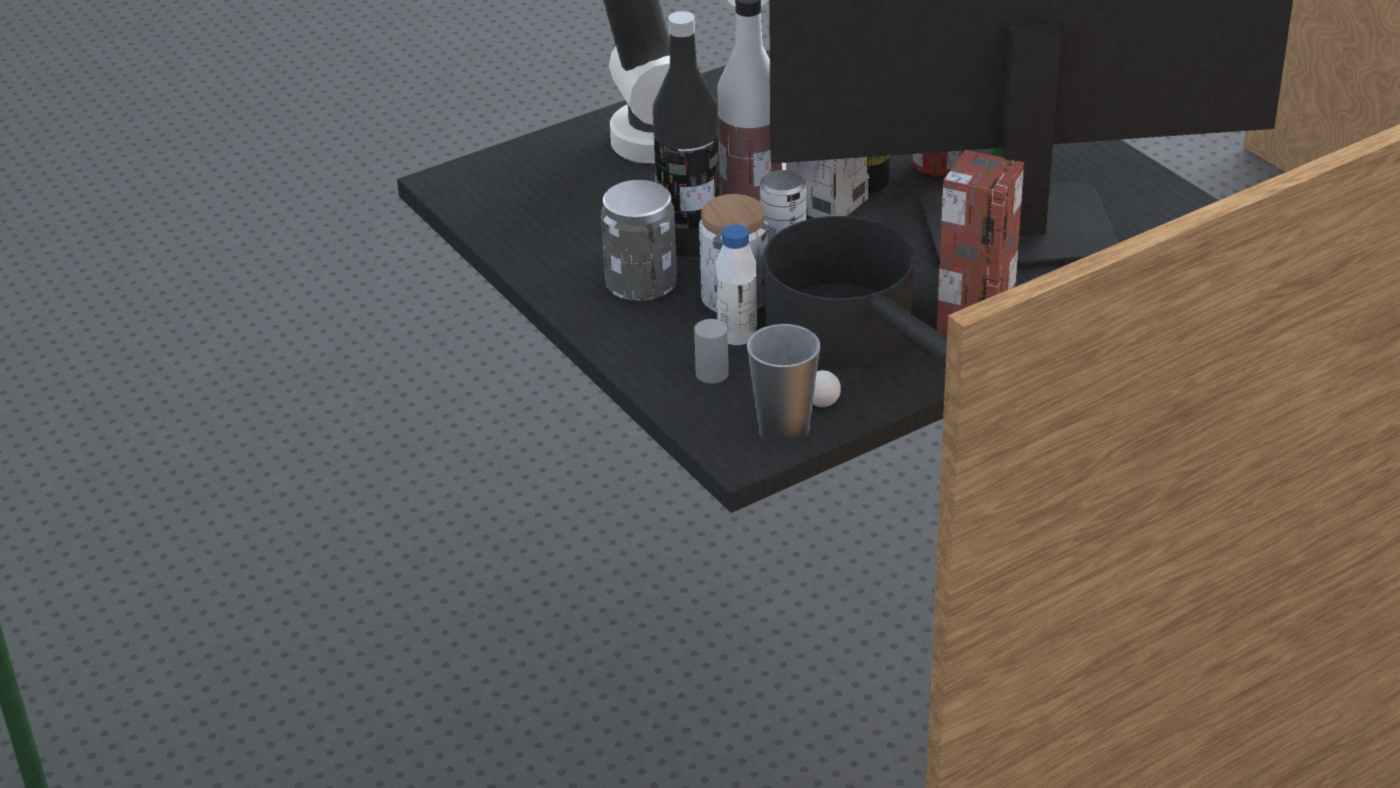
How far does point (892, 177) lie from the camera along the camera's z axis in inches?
112.04

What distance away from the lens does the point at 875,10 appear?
2543 millimetres

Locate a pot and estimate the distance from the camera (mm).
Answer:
(846, 272), 2644 mm

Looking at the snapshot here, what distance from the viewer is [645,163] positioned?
2.886m

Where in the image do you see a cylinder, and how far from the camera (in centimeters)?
(711, 350), 248.5 centimeters

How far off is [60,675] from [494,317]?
101.0cm

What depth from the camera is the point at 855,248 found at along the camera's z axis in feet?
8.602

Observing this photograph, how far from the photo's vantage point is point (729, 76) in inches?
104.02

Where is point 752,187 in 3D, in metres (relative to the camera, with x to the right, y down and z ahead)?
(0.063, -0.248, 2.709)

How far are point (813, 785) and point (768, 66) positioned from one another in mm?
956

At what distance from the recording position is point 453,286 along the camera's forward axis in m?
3.910

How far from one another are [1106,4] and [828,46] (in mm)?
319

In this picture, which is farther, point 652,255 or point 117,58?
point 117,58

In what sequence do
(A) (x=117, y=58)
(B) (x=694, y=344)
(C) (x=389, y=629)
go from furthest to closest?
(A) (x=117, y=58), (C) (x=389, y=629), (B) (x=694, y=344)

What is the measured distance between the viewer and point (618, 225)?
8.474ft

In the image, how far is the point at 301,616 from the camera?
3249mm

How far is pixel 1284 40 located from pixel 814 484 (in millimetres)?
1123

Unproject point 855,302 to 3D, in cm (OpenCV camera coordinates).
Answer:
(17.0, -10.0, 247.3)
